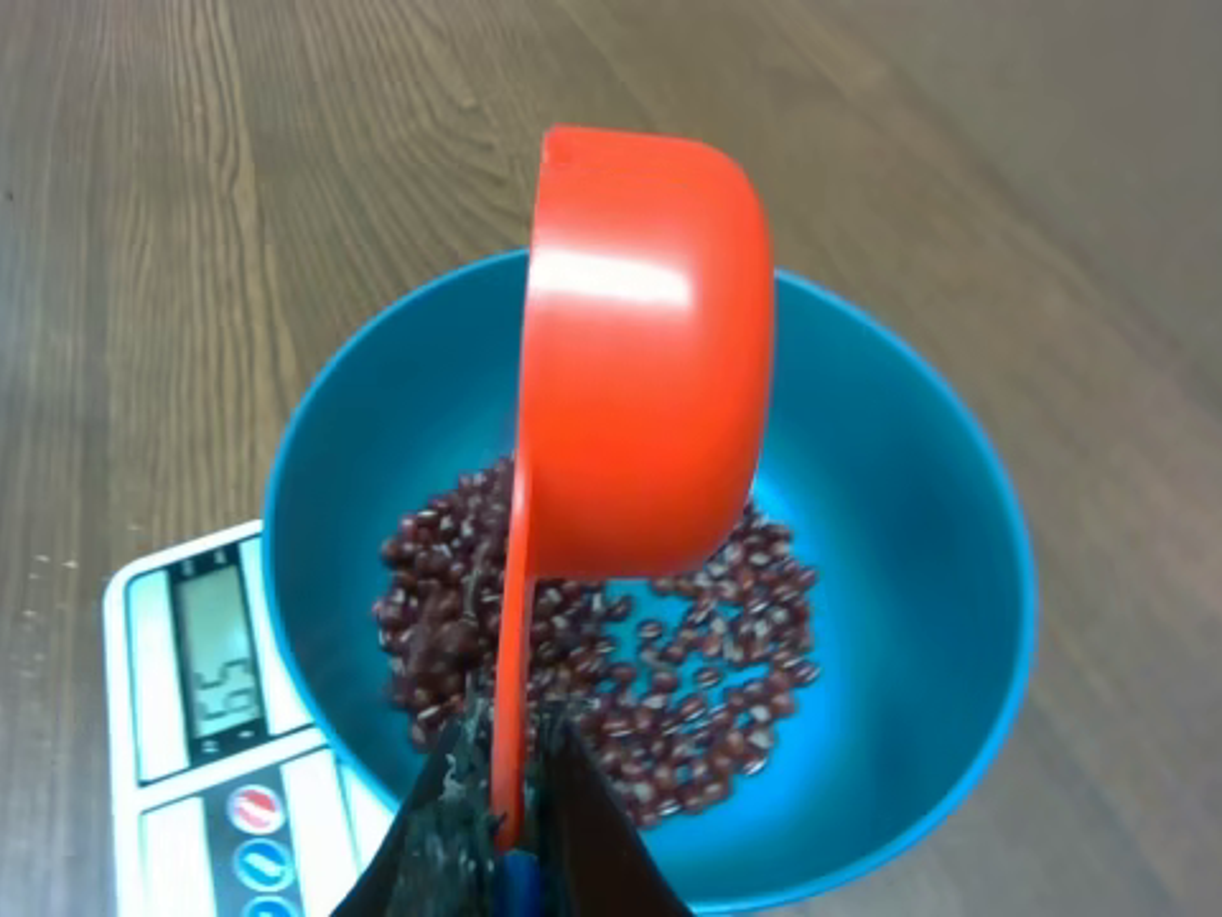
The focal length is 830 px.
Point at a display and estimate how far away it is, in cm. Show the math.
Location: (220, 671)
Edges: (213, 573), (226, 727)
Size in pixels = √((226 - 213)² + (727 - 573)²) = 155 px
True size ≈ 4.9 cm
Distance = focal length · true size / size in pixels = 830 · 4.9 / 155 = 26.2 cm
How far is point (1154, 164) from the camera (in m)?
0.416
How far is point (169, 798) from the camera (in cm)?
22.4
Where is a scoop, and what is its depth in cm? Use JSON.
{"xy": [645, 378], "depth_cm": 9.4}
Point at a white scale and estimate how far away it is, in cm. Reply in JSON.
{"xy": [248, 818], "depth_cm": 21.9}
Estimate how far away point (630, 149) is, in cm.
10.5
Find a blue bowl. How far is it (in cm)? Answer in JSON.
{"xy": [882, 480], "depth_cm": 22.1}
